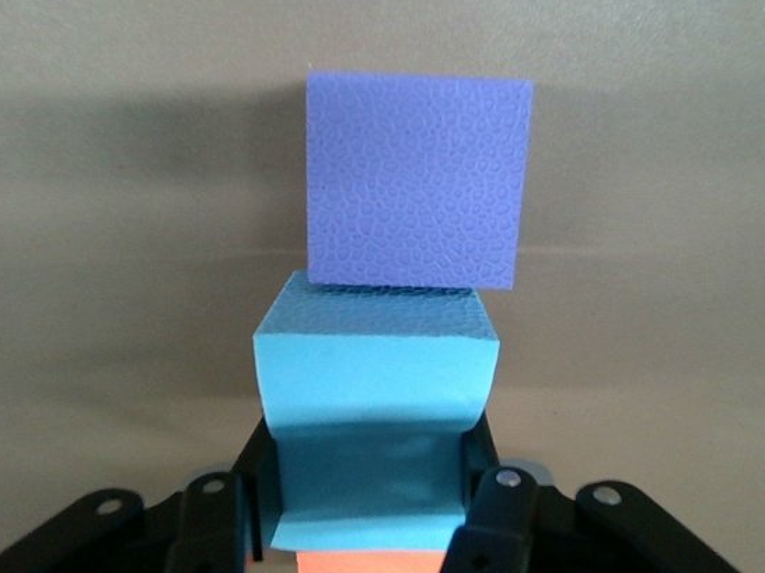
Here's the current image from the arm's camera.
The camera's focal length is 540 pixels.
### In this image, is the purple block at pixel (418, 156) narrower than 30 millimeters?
nope

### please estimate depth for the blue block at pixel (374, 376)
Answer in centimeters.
13.3 centimeters

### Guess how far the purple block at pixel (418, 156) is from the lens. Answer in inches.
5.5 inches

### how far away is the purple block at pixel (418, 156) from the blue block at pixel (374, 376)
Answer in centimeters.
5.6 centimeters

